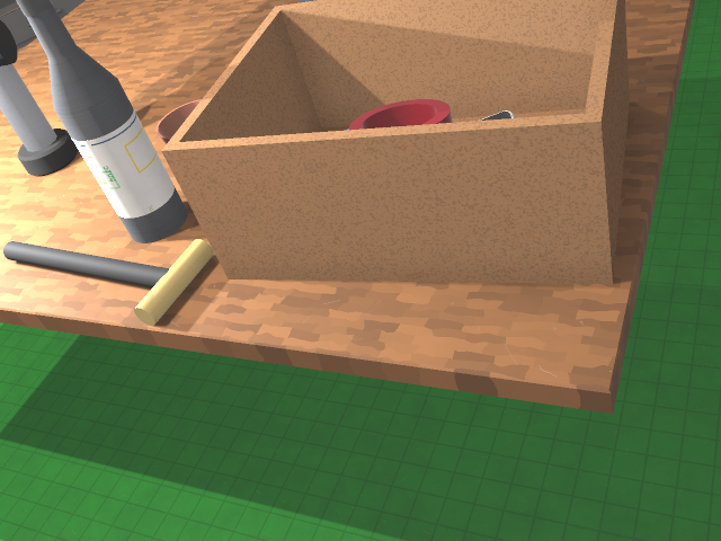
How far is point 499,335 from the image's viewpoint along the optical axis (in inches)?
26.20

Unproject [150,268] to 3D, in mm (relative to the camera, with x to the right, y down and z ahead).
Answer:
(-232, -2, 838)

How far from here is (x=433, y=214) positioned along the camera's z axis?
678 millimetres

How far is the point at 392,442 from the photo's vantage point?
146.7 cm

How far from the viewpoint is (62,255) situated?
90.9cm

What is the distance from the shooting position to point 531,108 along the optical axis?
90.3 cm

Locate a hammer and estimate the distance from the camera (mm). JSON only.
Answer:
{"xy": [123, 272], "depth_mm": 854}

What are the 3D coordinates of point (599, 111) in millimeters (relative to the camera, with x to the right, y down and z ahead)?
(182, -121, 576)

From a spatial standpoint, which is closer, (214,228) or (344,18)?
(214,228)

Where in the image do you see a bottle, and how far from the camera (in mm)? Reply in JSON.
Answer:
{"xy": [107, 132], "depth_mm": 827}

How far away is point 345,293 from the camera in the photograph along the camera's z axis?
760 mm

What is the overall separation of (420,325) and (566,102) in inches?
14.08

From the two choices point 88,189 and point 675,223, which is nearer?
point 88,189

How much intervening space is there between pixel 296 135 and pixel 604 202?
0.880 feet

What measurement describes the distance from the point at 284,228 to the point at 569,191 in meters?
0.278

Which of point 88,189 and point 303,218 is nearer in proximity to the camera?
point 303,218

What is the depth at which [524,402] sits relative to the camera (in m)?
1.453

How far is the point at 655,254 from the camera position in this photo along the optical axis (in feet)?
5.405

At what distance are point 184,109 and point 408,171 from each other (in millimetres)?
426
